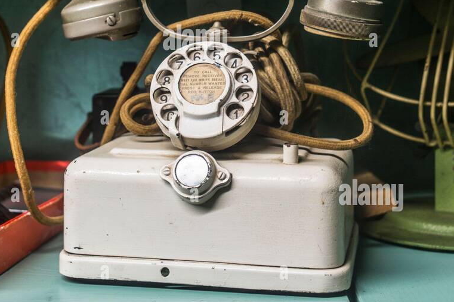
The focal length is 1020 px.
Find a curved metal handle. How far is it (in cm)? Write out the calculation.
Pixel: (228, 39)
Edges: (142, 4), (290, 11)
Span in the image = √((290 − 142)² + (11 − 4)²) = 148 px
Physical span ≈ 10.7 cm
Depth = focal length × physical span ÷ span in the image = 1020 × 10.7 ÷ 148 = 73.7 cm
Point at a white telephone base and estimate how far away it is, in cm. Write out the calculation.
Pixel: (214, 232)
Edges: (65, 214), (356, 227)
Span in the image = √((356 − 65)² + (227 − 214)²) = 291 px
Physical span ≈ 18.9 cm
Depth = focal length × physical span ÷ span in the image = 1020 × 18.9 ÷ 291 = 66.2 cm
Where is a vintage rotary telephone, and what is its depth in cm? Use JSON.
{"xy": [208, 124], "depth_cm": 67.8}
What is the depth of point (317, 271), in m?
0.645
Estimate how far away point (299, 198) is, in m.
0.643
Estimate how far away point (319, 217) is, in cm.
64.2
